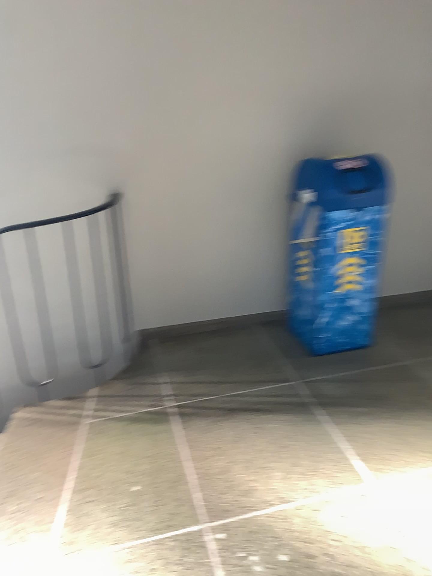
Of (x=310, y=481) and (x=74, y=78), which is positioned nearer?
(x=310, y=481)

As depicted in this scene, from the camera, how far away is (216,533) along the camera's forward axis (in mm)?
1681

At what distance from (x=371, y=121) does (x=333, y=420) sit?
5.72 feet

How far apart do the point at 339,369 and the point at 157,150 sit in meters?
1.54

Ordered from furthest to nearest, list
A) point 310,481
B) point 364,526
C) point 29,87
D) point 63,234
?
point 63,234, point 29,87, point 310,481, point 364,526

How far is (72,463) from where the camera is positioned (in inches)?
79.4

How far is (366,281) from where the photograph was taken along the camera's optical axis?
2656mm

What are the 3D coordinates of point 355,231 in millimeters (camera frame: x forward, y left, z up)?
(2492, -720, 284)

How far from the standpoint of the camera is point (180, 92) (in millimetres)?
2506

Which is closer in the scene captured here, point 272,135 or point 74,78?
point 74,78

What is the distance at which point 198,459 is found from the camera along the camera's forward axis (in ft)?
6.61

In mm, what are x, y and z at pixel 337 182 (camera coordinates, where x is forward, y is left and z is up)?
(2395, -602, 520)

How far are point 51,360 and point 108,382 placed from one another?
505 mm

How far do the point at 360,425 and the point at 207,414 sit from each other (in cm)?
71

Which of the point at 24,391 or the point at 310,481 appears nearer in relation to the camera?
the point at 310,481

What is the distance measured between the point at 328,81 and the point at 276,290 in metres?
1.27

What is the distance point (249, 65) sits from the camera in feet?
8.33

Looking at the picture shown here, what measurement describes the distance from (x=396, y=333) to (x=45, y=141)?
2.29 m

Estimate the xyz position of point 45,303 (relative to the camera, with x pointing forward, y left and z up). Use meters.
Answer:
(2.75, 0.99, -0.10)

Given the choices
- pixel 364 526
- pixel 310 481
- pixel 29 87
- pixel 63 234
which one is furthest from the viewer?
pixel 63 234

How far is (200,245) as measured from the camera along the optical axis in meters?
2.86

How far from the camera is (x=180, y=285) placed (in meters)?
2.92

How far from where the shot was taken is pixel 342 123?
9.14 feet
